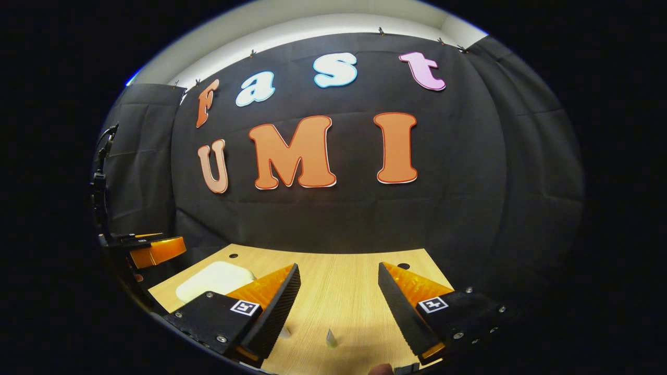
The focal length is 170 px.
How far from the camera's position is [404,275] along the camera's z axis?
4.52 inches

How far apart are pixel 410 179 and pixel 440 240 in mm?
389

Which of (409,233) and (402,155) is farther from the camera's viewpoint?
(409,233)

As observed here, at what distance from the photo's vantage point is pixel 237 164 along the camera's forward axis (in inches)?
27.65

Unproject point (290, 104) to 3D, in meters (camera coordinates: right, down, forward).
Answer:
(-0.181, -0.412, 0.589)

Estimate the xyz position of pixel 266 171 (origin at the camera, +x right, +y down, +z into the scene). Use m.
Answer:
(-0.296, -0.107, 0.684)

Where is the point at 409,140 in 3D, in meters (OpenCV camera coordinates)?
(0.287, -0.227, 0.567)

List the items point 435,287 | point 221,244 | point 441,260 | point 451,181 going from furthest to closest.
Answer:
point 221,244 → point 441,260 → point 451,181 → point 435,287

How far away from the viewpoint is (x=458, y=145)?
0.530 meters

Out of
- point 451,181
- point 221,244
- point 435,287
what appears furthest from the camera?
point 221,244

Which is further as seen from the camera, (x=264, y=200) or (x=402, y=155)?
(x=264, y=200)

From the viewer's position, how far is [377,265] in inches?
24.65

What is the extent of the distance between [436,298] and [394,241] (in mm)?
693

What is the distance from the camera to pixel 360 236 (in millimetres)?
717

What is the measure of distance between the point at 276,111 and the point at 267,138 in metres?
0.138

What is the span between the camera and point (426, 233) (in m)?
0.665

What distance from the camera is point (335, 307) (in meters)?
0.409

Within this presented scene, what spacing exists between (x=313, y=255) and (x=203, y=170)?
82.3 cm

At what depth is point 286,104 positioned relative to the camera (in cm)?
58.9

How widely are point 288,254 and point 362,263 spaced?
1.240ft

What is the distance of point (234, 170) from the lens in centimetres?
71.5

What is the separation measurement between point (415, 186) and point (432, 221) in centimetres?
20.6

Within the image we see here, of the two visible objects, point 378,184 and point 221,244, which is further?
point 221,244
